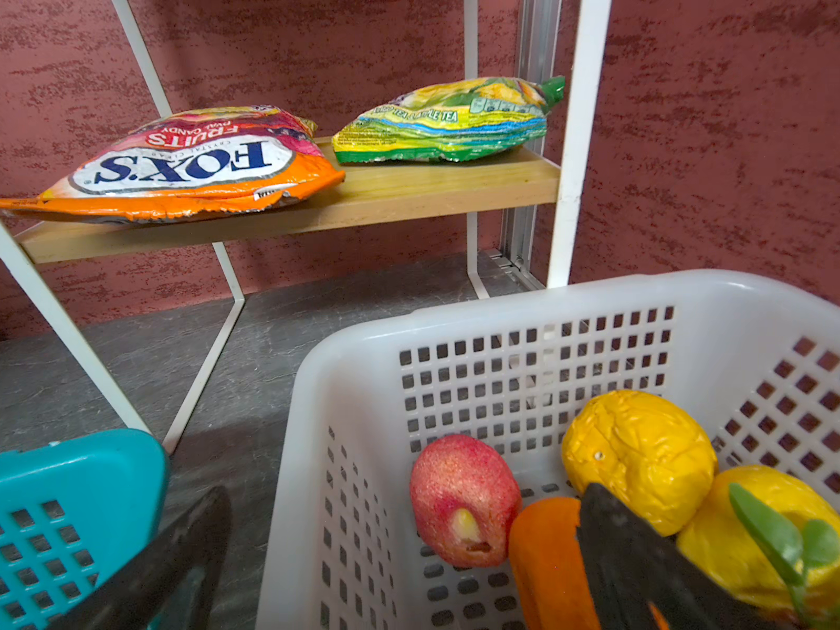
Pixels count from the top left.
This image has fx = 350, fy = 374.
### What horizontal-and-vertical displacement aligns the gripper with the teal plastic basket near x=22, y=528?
left 151 millimeters; down 52 millimeters

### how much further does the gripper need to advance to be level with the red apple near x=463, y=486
51 millimeters

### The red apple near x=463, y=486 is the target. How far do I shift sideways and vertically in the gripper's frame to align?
right 32 millimeters; down 58 millimeters

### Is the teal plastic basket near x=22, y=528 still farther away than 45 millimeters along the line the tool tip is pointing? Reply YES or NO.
NO

